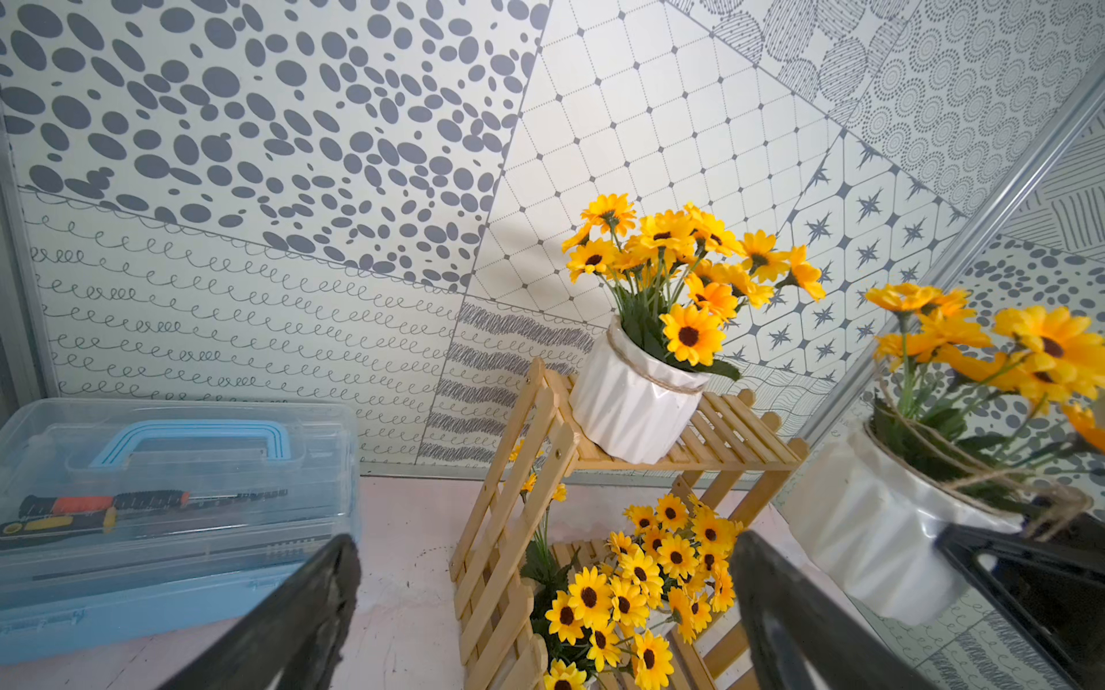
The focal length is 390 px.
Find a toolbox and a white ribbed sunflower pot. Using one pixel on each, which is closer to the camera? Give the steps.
Toolbox: at (167, 506), depth ≈ 32.4 cm
White ribbed sunflower pot: at (869, 513), depth ≈ 23.0 cm
Compare the depths: 23.0 < 32.4
Closer to the camera: white ribbed sunflower pot
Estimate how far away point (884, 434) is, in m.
0.25
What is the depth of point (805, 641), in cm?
7.0
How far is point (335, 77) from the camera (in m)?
0.34
